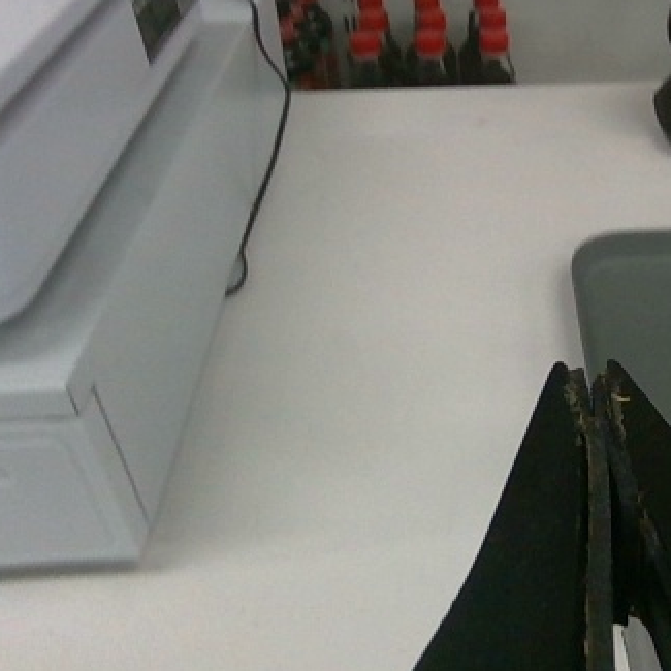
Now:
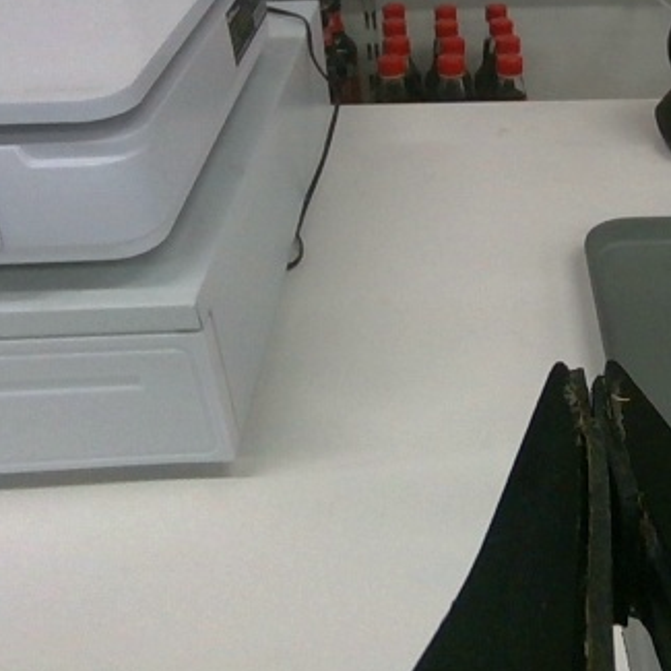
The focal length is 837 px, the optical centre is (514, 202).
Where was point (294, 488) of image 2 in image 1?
[214, 588]
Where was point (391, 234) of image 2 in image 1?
[350, 250]
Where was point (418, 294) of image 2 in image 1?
[377, 325]
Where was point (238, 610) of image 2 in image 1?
out of view
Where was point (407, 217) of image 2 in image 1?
[370, 229]
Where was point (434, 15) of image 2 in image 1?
out of view
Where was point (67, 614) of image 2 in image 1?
out of view
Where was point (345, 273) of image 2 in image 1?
[295, 300]
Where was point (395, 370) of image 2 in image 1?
[345, 426]
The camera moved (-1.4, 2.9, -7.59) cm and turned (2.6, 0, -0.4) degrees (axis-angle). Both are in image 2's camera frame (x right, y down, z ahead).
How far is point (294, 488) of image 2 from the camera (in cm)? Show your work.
Same point in image 1: (214, 588)
Lens distortion: small
With the camera's turn undone = (214, 588) rotated by (-2.6, 0, 0.4) degrees = (204, 633)
Disparity in y = 633 - 488 = 145 px
Pixels from centre = 633 - 202 = 431 px
Depth = (focal length * move down - pixels from centre * move ahead) / disparity = (837 * 2.9 - 431 * (-7.59)) / 145 = (2427.3 - (-3271.29)) / 145 = 5698.59 / 145 = 39.3 cm
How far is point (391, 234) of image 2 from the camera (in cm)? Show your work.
Same point in image 1: (350, 250)
Lens distortion: small
With the camera's turn undone = (350, 250) rotated by (-2.6, 0, 0.4) degrees = (349, 287)
Disparity in y = 287 - 234 = 53 px
Pixels from centre = 287 - 202 = 85 px
Depth = (focal length * move down - pixels from centre * move ahead) / disparity = (837 * 2.9 - 85 * (-7.59)) / 53 = (2427.3 - (-645.15)) / 53 = 3072.45 / 53 = 58.0 cm
